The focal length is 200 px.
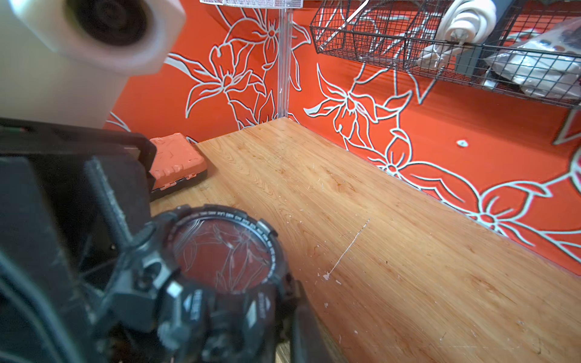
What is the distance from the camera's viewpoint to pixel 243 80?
737 millimetres

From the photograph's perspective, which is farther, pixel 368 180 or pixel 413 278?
pixel 368 180

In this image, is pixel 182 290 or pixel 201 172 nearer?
pixel 182 290

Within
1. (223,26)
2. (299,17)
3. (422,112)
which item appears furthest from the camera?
(299,17)

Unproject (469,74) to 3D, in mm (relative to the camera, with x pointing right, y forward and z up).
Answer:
(284, 311, 146)

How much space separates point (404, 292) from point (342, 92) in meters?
0.555

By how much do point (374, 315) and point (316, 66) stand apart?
69.9 cm

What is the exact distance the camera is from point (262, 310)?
69 millimetres

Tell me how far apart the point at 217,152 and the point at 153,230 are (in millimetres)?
597

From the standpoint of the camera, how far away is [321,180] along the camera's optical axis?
56.2 cm

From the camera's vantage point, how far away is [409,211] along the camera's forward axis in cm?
48.7

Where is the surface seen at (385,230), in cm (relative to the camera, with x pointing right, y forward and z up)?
(21.9, 43.9, -10.7)

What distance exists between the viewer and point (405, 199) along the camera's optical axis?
51.7cm

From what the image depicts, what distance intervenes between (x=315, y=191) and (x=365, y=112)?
0.302 meters

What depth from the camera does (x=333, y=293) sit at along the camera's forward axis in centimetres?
33.5

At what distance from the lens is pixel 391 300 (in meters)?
0.330

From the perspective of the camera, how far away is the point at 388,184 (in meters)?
0.563

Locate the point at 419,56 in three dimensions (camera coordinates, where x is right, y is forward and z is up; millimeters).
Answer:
(245, 367, 204)

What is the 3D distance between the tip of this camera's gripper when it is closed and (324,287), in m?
0.283

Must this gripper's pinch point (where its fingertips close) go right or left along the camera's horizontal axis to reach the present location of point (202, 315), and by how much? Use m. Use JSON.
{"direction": "left", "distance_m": 0.025}

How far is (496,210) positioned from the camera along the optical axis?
1.515 ft

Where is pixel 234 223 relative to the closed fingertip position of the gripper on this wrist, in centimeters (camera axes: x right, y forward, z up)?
(-2.4, 0.0, 3.0)

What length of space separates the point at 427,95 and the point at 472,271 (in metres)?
0.372

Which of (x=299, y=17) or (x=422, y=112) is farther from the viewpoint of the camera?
(x=299, y=17)

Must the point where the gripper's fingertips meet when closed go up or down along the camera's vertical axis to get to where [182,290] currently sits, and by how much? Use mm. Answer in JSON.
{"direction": "up", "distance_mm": 17}

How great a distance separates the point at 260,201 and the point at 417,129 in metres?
0.447

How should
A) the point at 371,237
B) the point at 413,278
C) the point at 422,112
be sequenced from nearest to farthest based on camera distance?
the point at 413,278 → the point at 371,237 → the point at 422,112
